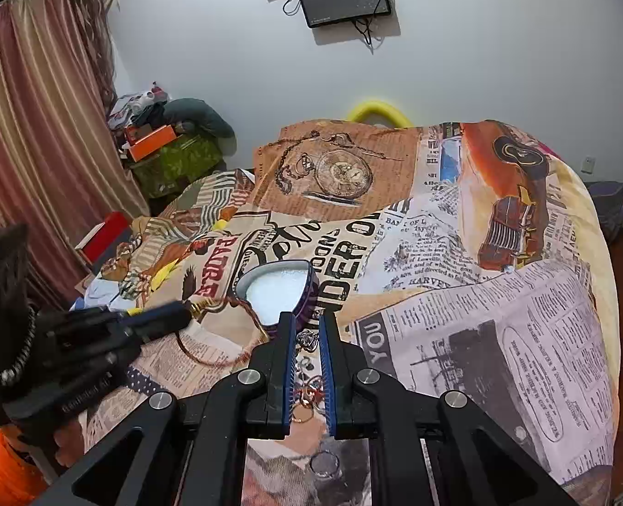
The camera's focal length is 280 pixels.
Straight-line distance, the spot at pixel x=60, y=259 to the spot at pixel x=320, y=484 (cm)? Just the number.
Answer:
186.3
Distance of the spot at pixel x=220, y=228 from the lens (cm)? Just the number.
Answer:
65.1
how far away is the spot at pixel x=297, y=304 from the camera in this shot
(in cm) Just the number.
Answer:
31.1
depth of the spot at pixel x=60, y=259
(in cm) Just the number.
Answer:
121.8
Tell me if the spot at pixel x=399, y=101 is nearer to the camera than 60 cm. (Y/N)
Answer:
N
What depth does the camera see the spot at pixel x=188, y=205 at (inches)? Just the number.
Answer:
44.0
